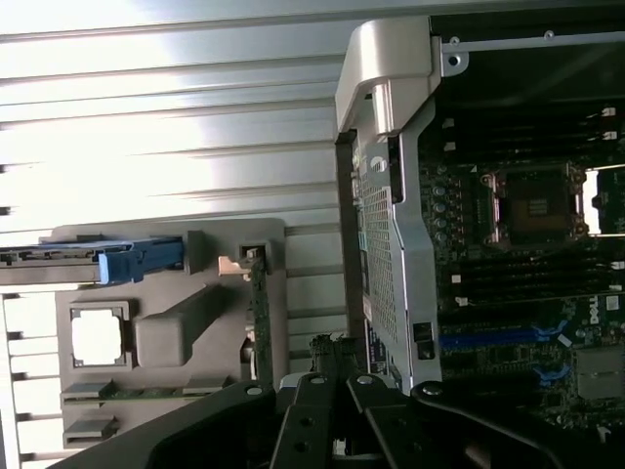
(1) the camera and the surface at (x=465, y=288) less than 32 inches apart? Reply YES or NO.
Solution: YES.
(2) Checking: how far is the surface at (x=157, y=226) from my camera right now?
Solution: Approx. 360 millimeters.
